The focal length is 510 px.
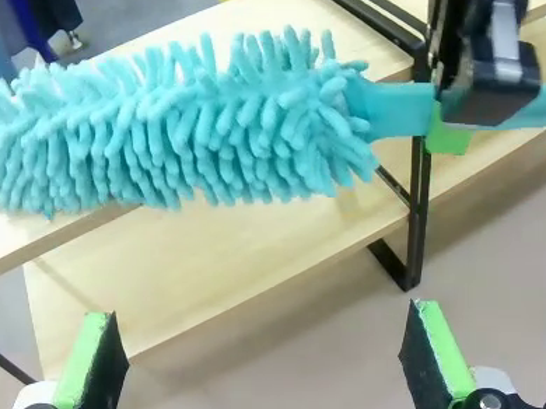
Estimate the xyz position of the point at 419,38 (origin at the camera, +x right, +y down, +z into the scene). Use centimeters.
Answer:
(10.8, -12.0, 34.8)

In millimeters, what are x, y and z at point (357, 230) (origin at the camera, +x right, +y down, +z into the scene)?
(84, 26, 496)

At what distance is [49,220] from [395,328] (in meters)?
0.424

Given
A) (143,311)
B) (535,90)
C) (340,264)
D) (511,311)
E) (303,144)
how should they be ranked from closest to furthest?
1. (535,90)
2. (303,144)
3. (143,311)
4. (511,311)
5. (340,264)

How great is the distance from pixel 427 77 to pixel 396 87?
12.6 centimetres

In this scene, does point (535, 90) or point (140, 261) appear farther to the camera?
point (140, 261)

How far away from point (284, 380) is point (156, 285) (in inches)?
7.75

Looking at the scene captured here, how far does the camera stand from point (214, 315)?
0.462m

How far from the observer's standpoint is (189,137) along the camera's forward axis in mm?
263

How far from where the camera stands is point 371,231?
492mm

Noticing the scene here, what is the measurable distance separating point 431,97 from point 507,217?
1.571 ft

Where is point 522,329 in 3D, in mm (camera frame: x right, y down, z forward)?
(303, 153, 554)

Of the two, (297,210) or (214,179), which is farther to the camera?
(297,210)

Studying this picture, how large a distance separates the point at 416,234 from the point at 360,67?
30.0 centimetres

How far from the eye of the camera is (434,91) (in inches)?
9.42

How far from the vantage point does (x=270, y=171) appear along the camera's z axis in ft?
0.890

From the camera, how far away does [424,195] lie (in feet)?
1.571

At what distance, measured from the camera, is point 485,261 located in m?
0.621

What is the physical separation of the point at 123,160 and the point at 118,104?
31 mm

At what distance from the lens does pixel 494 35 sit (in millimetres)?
166

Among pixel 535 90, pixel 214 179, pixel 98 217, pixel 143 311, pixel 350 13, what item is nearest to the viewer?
pixel 535 90

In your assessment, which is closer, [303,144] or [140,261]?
[303,144]

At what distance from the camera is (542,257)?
606 millimetres
